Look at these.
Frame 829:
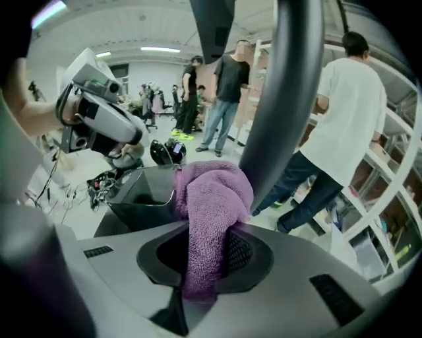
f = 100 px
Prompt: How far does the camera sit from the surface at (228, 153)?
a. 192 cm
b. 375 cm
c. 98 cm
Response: a

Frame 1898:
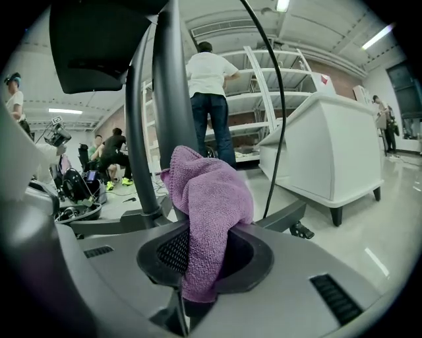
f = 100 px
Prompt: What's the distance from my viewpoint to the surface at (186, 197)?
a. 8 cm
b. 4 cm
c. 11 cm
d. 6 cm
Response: a

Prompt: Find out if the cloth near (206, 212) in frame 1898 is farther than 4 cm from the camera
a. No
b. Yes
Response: b

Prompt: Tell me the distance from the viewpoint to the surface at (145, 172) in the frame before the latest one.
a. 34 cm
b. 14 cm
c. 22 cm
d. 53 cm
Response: b

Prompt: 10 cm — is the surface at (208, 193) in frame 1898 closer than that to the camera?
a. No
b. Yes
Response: b

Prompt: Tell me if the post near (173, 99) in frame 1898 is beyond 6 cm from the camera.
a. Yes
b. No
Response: a

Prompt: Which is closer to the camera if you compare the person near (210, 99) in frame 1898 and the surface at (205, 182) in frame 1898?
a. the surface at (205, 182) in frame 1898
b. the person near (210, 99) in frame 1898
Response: a

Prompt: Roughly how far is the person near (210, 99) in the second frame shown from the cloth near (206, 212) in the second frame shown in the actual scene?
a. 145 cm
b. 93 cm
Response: b

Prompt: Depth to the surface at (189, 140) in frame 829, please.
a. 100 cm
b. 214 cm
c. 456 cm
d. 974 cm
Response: b

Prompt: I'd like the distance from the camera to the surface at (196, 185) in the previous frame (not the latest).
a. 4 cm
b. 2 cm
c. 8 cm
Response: c

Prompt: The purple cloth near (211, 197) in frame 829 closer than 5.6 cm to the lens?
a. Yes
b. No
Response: b

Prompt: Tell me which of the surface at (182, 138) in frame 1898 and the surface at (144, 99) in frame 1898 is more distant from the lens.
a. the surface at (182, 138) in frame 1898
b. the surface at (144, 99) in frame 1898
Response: b

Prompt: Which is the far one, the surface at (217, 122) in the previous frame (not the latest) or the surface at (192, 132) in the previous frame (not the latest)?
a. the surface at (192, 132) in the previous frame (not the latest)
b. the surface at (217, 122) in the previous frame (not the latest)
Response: a

